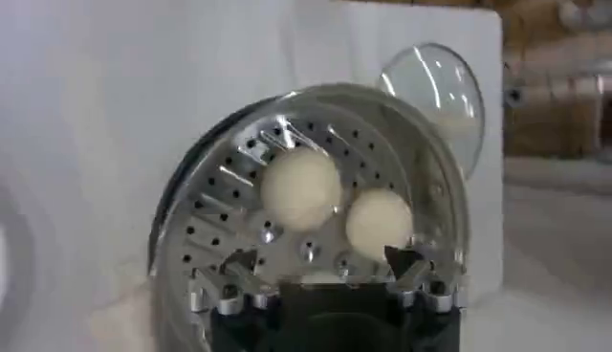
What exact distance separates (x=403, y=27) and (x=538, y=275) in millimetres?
697

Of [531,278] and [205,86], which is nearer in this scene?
[205,86]

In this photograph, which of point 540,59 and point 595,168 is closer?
point 595,168

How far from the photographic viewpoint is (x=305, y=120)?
302 millimetres

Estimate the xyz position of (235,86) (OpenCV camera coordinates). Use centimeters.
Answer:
(-9.6, -12.5, 41.3)

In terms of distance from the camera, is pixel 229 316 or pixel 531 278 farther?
pixel 531 278

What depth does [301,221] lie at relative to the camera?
0.27 meters

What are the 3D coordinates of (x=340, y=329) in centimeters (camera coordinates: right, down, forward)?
(1.1, 5.0, 10.5)

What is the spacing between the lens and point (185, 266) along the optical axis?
0.872 ft

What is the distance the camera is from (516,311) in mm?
647

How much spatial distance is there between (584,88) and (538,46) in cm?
62.0

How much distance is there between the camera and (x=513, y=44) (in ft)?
6.01

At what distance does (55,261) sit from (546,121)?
2.56 m

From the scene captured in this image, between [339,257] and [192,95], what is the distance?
26.6 centimetres

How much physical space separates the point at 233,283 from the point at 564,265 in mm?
996

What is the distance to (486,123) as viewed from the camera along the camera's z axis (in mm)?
639

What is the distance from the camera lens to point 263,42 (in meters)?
0.42

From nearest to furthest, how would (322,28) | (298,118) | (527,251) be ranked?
(298,118)
(322,28)
(527,251)

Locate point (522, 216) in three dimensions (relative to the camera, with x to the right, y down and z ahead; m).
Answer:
(0.835, 0.139, 1.203)

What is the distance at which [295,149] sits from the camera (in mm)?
290

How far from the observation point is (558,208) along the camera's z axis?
1.25m

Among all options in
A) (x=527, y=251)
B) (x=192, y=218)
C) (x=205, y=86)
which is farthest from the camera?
(x=527, y=251)

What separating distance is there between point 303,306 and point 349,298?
0.02 metres
